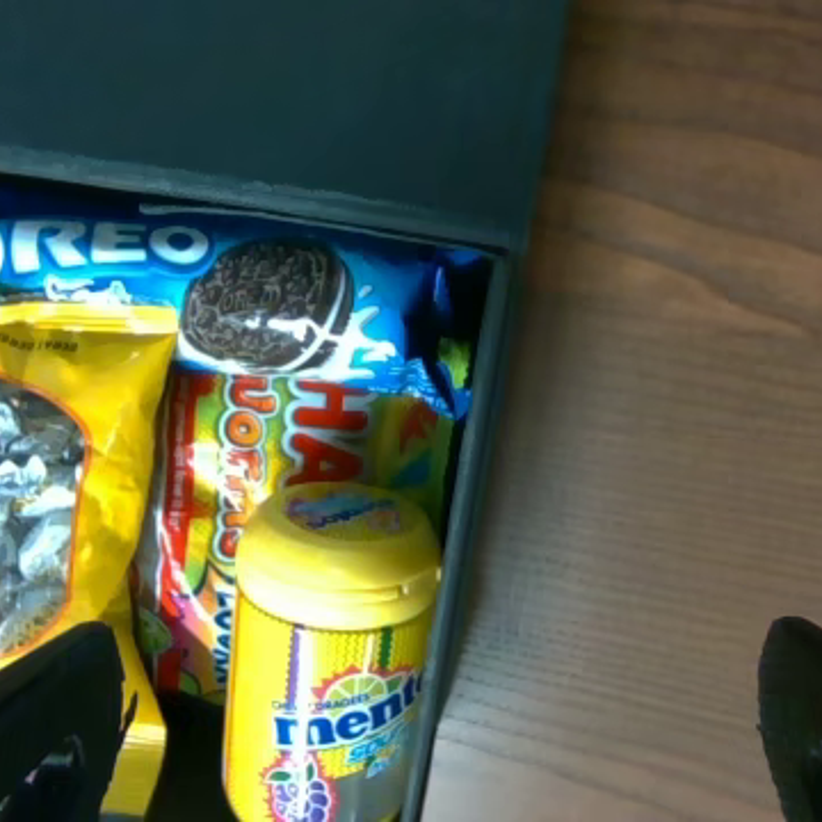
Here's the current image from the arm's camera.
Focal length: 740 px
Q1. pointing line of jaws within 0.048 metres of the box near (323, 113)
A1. No.

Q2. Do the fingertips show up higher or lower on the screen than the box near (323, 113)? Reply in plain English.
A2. The fingertips are lower in the picture.

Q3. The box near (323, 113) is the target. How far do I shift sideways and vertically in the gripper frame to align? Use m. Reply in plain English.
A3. The alignment correction needed for the box near (323, 113) in the gripper frame is 0.022 metres to the left and 0.063 metres up.

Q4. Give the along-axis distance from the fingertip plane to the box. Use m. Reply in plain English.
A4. The approach depth from the fingertips to the box is about 0.087 metres.

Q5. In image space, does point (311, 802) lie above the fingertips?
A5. No.

